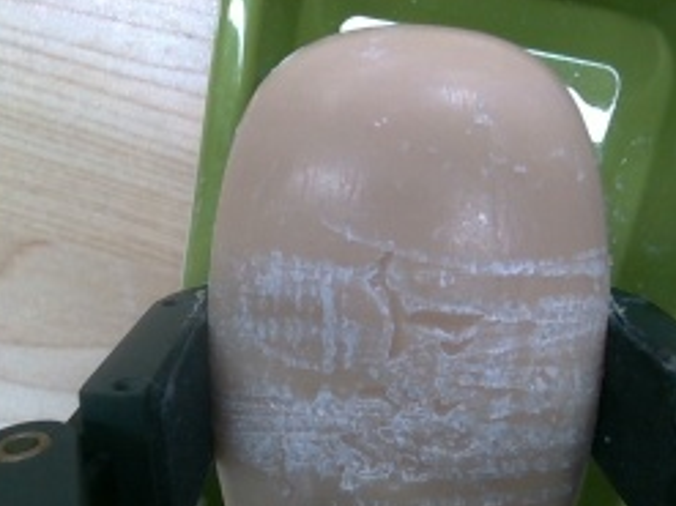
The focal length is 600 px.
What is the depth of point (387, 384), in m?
0.072
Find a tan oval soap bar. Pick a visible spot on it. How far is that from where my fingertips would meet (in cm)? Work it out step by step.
Where the fingertips would meet: pixel (410, 343), depth ~ 11.2 cm
Tan oval soap bar: pixel (409, 261), depth ~ 6.8 cm
Forward = object depth - fingertip depth = 6.8 - 11.2 = -4.4 cm
Right of the fingertips ~ -0.4 cm
Down from the fingertips ~ -1.2 cm
Total distance = sqrt(forward**2 + right**2 + down**2) = sqrt((-4.4)**2 + (-0.4)**2 + (-1.2)**2) = 4.6 cm
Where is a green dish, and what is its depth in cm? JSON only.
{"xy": [669, 53], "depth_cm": 11.1}
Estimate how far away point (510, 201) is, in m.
0.068
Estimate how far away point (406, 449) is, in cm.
7.3
